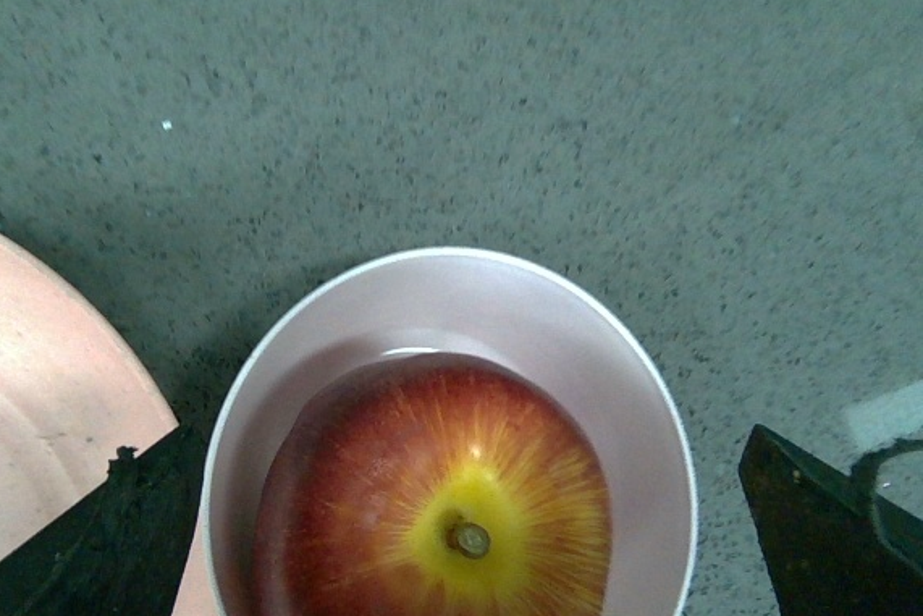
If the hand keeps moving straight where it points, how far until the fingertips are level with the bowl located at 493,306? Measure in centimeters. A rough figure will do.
Roughly 7 centimeters.
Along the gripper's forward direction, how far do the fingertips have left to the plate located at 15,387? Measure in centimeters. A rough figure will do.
The plate located at 15,387: 5 centimeters.
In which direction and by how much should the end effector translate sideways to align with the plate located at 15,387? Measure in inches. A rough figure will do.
Looks like 4 inches to the left.
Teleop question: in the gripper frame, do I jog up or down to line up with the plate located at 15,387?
Go down.
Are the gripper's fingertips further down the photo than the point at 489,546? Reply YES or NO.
NO.
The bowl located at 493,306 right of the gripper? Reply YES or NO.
YES.
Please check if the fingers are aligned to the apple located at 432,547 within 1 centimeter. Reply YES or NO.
NO.
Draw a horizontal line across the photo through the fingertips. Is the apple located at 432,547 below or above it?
In the photo, the apple located at 432,547 is below the fingertips.
